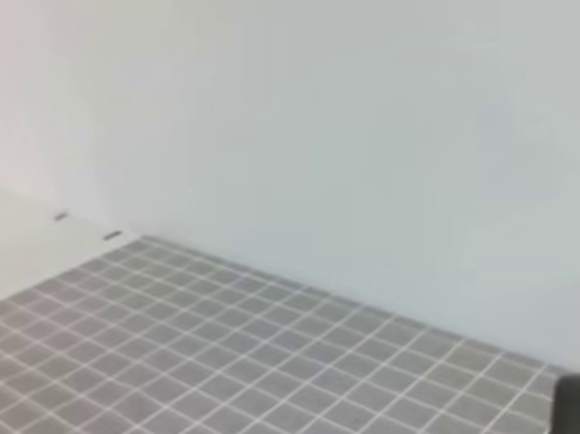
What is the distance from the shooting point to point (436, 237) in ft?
2.349

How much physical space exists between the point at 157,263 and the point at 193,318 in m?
0.144

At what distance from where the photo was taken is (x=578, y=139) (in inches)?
23.77

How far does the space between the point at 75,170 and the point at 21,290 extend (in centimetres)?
20.1

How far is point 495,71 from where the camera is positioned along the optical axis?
0.623 meters

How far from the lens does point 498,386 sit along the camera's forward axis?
65.6cm

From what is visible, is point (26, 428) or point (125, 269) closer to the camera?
point (26, 428)

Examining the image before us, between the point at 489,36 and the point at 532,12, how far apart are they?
39 mm

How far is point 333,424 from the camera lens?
0.616 metres

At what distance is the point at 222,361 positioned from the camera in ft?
2.325

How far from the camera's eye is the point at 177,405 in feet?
2.141

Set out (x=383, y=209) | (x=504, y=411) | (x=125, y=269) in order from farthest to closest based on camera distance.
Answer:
1. (x=125, y=269)
2. (x=383, y=209)
3. (x=504, y=411)

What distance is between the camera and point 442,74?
65.0 centimetres

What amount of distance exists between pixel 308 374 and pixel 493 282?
0.603ft

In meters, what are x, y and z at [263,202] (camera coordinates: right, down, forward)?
(-0.028, -0.015, 0.832)

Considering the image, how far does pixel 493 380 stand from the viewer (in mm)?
665

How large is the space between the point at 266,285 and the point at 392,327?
159mm

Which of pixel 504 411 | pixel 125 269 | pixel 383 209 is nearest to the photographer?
pixel 504 411

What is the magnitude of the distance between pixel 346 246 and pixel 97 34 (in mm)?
366

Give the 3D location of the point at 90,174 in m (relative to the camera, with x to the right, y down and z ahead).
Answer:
(-0.249, -0.053, 0.994)

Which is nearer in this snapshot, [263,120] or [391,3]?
[391,3]

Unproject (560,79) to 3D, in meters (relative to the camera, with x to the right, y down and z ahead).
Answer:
(0.201, -0.102, 0.595)
